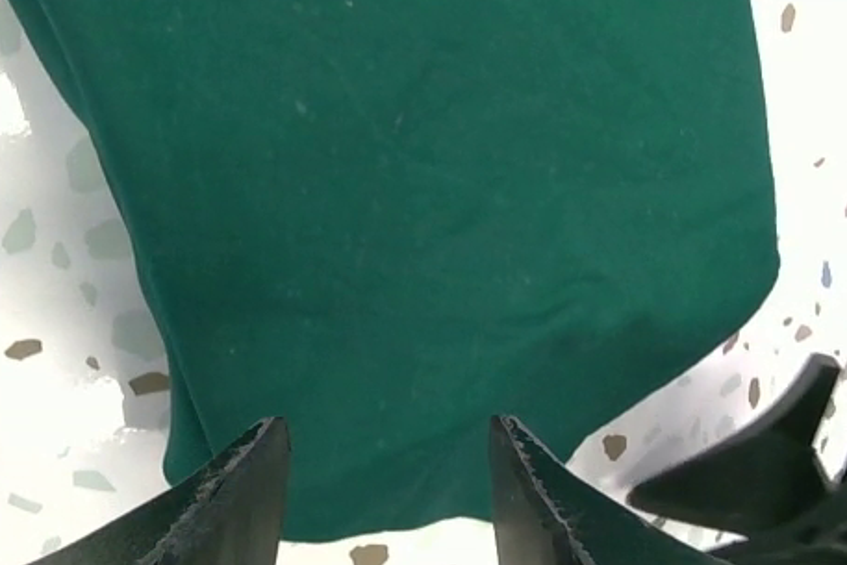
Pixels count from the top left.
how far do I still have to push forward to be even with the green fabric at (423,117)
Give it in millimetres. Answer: 118 millimetres.
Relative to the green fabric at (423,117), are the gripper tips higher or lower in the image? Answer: Lower.
